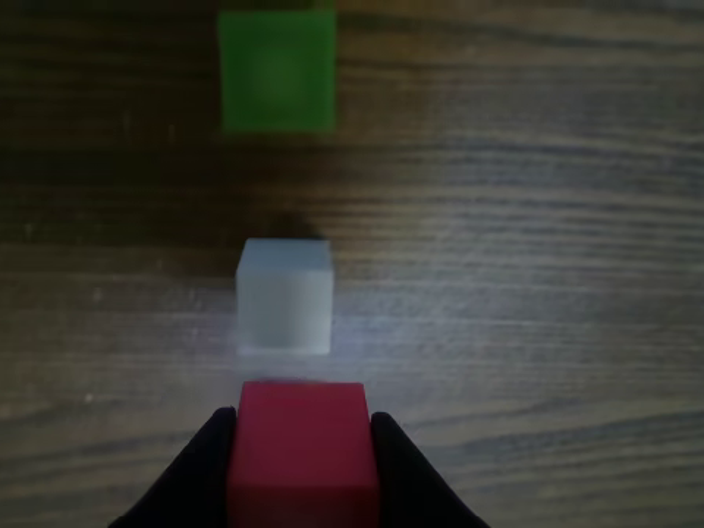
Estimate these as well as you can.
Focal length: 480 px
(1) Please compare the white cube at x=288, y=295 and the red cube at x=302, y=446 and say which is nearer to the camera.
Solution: The red cube.
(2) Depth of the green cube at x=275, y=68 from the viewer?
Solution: 0.108 metres.
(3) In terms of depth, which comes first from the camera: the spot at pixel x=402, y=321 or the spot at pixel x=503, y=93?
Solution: The spot at pixel x=503, y=93.
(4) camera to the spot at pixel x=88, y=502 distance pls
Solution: 0.181 metres.
